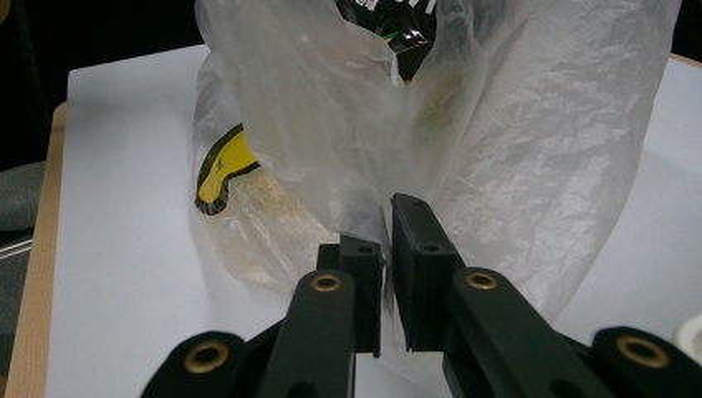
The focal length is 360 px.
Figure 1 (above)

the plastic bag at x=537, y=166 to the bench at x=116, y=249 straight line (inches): 8.9
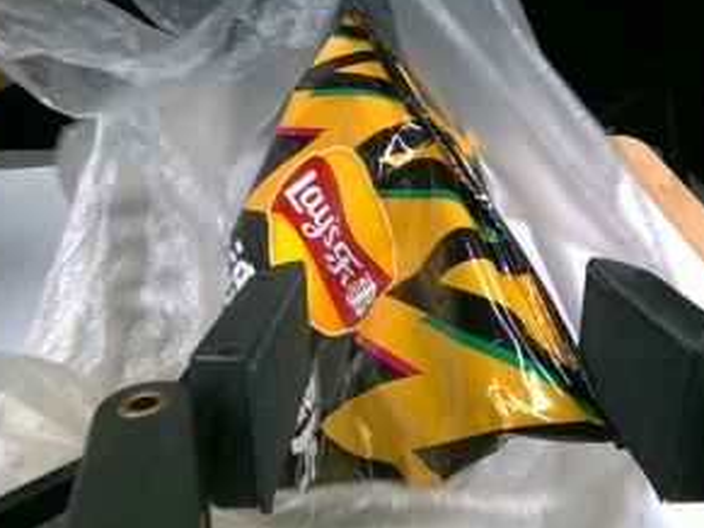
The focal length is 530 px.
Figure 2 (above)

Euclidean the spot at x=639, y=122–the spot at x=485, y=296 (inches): 56.8
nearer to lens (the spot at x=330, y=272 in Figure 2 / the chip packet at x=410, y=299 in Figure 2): chip packet at x=410, y=299 in Figure 2
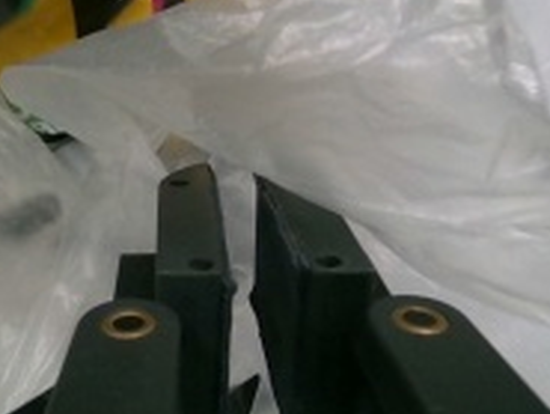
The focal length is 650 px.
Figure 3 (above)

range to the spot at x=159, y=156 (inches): 6.1
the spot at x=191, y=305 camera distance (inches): 3.0
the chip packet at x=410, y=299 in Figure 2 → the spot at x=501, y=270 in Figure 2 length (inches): 1.1
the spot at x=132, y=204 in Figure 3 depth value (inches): 5.8
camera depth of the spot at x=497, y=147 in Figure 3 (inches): 6.8
